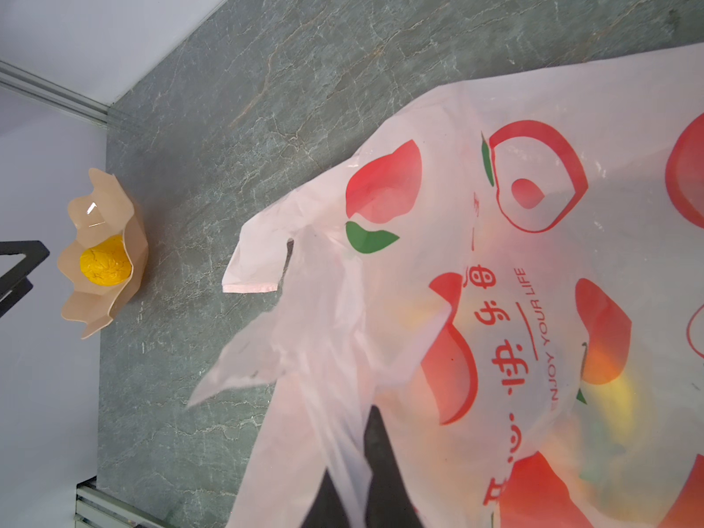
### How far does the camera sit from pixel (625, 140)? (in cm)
Close to 18.4 cm.

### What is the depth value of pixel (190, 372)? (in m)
It's about 0.414 m away.

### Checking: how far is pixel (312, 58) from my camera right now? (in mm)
The camera is 340 mm from pixel (312, 58).

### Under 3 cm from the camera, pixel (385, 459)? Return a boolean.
false

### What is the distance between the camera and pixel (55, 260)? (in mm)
582 mm from the camera.

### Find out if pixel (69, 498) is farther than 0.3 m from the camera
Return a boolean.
true

